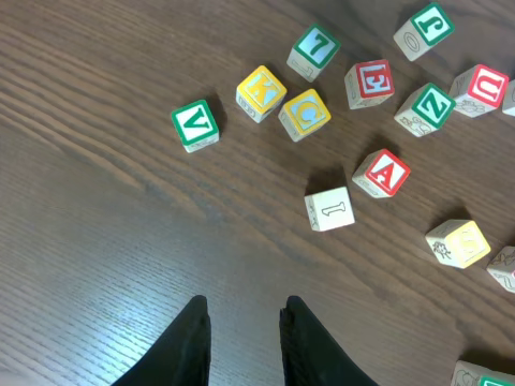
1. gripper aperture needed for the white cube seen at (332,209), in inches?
1.4 in.
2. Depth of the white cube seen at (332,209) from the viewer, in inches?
10.9 in.
